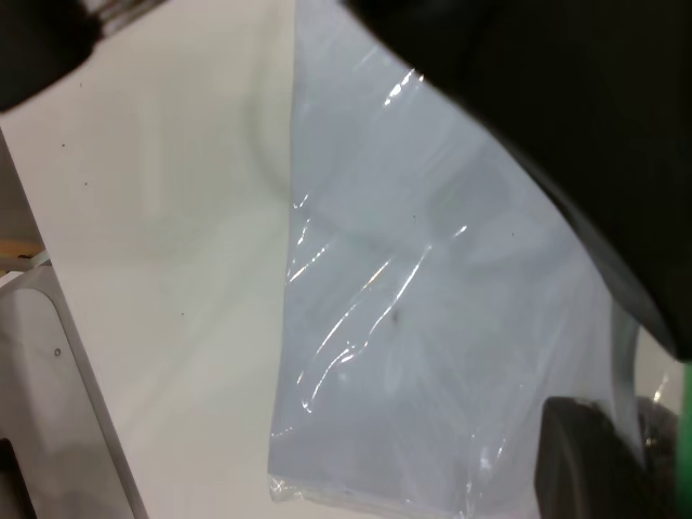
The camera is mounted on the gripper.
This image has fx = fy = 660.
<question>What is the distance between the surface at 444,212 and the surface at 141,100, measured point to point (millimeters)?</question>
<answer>My estimate is 170 mm.</answer>
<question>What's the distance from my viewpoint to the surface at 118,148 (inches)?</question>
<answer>Looks like 13.4 in.</answer>
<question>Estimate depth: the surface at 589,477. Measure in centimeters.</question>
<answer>I'd say 9.3 cm.</answer>
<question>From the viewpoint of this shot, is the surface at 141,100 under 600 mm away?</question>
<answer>Yes.</answer>
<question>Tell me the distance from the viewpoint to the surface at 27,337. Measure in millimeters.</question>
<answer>About 646 mm.</answer>
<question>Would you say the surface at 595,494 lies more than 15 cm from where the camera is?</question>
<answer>No.</answer>
